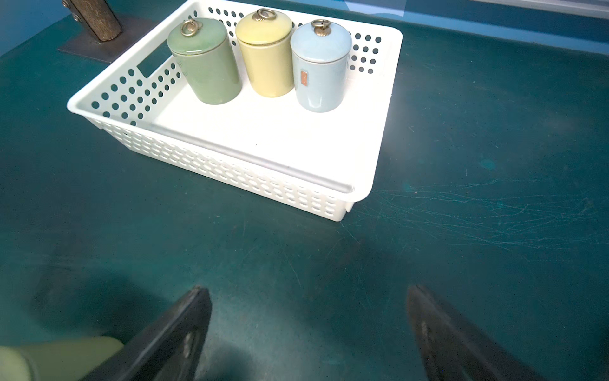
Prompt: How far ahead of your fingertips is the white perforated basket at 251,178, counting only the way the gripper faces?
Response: Around 0.151 meters forward.

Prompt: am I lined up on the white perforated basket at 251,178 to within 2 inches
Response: no

